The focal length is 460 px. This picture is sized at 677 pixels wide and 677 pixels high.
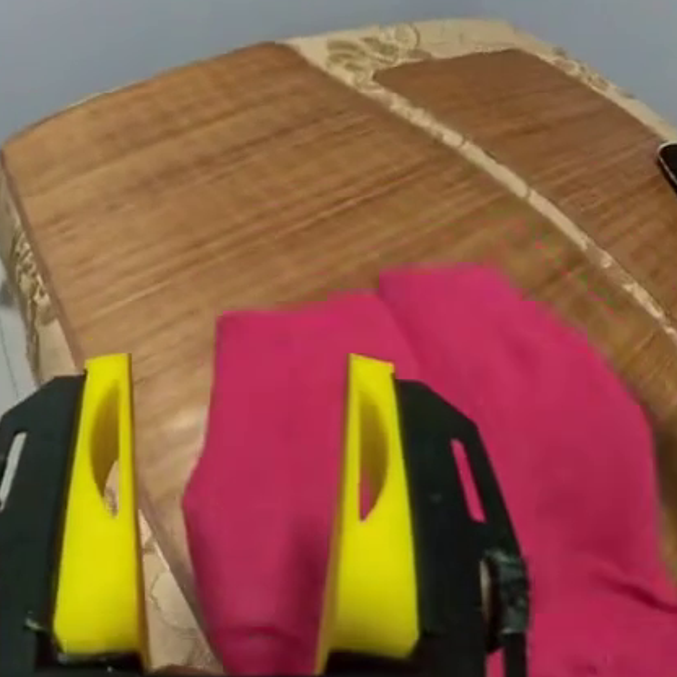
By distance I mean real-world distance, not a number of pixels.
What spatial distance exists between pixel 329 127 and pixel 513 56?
0.971 meters

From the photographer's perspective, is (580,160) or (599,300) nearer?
(599,300)

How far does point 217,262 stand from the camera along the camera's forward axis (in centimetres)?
77.1

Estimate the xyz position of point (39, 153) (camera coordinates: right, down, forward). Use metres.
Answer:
(-0.702, -0.473, 0.912)

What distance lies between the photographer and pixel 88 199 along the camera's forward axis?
2.750ft

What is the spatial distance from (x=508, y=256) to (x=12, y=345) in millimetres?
1554

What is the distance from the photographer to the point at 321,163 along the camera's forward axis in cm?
96.4

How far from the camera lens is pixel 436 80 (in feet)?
4.159

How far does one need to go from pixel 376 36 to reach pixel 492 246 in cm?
99.8

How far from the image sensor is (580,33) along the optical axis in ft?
5.217

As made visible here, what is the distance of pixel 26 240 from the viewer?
77.8 cm

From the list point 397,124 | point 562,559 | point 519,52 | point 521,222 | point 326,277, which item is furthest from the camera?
point 519,52

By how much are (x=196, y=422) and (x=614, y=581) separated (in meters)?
0.631

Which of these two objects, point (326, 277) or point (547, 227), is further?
point (547, 227)

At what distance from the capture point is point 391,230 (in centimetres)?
86.4

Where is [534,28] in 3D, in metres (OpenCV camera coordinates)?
(0.930, -1.334, 1.716)

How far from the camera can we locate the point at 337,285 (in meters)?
0.772

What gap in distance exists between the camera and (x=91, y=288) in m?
0.709

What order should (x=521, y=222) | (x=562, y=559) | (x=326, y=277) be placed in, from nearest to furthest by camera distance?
(x=562, y=559) → (x=326, y=277) → (x=521, y=222)

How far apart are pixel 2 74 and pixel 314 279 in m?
1.534

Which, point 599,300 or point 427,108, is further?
point 427,108

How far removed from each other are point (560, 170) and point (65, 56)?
166.5 centimetres

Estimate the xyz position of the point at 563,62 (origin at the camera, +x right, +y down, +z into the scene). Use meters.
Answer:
(0.932, -1.056, 1.551)
